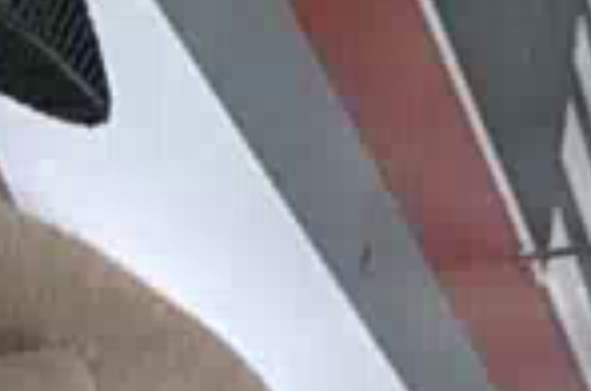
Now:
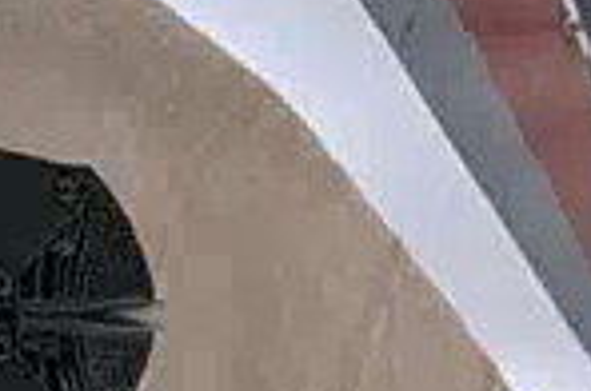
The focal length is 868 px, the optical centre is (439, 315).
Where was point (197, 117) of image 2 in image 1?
[122, 365]
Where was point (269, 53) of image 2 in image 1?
[211, 294]
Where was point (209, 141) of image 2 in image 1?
out of view
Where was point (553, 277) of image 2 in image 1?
out of view
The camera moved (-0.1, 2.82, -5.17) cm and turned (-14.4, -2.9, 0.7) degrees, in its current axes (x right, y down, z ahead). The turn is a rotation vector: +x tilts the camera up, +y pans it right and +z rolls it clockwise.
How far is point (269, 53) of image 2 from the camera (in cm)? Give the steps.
In image 1: (211, 294)
Lens distortion: small
With the camera's turn undone = (211, 294) rotated by (14.4, 2.9, -0.7) degrees = (248, 74)
Parallax in x = 248 - 269 = -21 px
Pixels from centre = 248 - 439 = -191 px
Depth = (focal length * move right - pixels from centre * move ahead) / parallax = (868 * (-0.1) - (-191) * (-5.17)) / (-21) = (-86.8 - 987.47) / (-21) = -1074.27 / (-21) = 51.2 cm
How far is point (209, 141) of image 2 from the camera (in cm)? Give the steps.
In image 1: out of view, so can't triangulate
Depth ~ 46.8 cm
